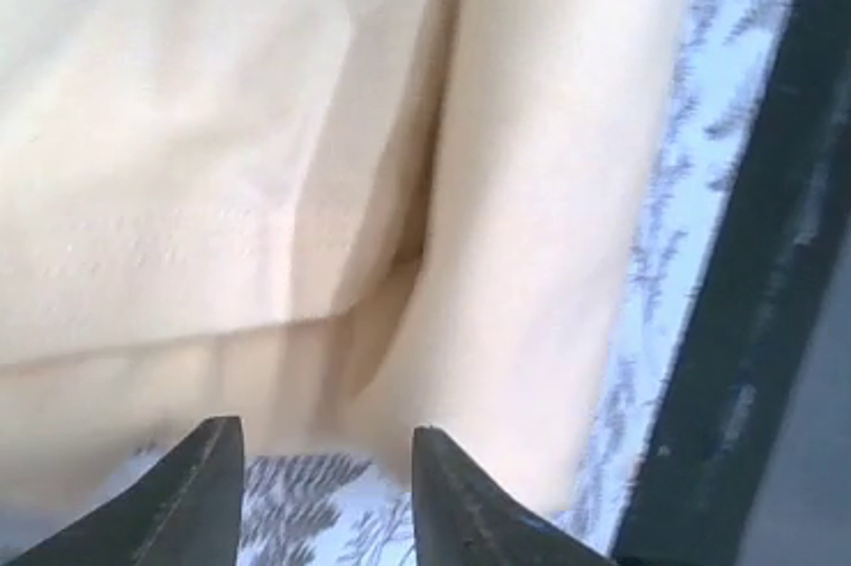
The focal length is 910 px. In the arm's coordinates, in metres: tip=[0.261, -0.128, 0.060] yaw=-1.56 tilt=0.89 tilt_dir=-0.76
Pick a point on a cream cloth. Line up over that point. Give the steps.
Cream cloth: pixel (35, 95)
Where the gripper would land: (200, 385)
Gap right in the image ≈ -0.030 m
Gap up in the image ≈ 0.055 m
Image right, in the arm's axes = (cos(yaw), sin(yaw)) = (cos(-1.56), sin(-1.56)) = (0.011, -1.000)
Image up, in the arm's axes = (-sin(yaw), cos(yaw)) = (1.000, 0.011)
Move = gap right × image right + gap up × image up = -0.030 × (0.011, -1.000) + 0.055 × (1.000, 0.011) = (0.055, 0.031) m
Target = tip + move = (0.261, -0.128) + (0.055, 0.031) = (0.316, -0.097) m
Length of the move = √(0.055² + 0.031²) = 0.063 m
Lined up to begin with (within 0.02 m)? 0.063 ≥ 0.02, so no
